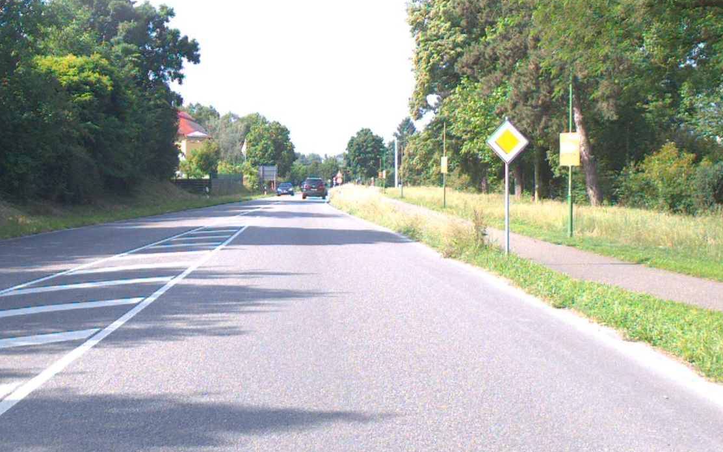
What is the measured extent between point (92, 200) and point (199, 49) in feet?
67.9

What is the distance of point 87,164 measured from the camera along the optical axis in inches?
1869

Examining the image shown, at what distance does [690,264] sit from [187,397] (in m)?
14.2

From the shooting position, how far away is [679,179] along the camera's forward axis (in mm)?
42032

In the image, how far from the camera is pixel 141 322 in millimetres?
11378

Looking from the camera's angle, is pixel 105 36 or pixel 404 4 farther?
pixel 404 4

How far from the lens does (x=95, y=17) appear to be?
211 ft

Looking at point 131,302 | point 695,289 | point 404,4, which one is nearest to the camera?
point 131,302

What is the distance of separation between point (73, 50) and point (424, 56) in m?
23.4

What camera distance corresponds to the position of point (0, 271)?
1808cm

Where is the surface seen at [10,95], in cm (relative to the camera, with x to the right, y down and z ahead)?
(-1374, -485, 4020)

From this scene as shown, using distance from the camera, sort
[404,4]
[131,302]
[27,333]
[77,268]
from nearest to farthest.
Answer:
[27,333]
[131,302]
[77,268]
[404,4]

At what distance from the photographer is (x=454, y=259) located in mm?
21529

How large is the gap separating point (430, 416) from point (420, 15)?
6524 cm

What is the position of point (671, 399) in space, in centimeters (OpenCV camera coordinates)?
(228, 122, 799)

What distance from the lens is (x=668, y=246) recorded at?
25.4 m

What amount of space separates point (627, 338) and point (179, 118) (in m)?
56.7

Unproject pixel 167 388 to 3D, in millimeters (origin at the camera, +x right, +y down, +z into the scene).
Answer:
(-1447, 1154, 7798)

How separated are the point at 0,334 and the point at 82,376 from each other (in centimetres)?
247

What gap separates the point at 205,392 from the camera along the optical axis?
7718 millimetres

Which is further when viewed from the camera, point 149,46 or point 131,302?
point 149,46

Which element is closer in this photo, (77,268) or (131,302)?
(131,302)

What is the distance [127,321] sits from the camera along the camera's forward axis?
11.4m
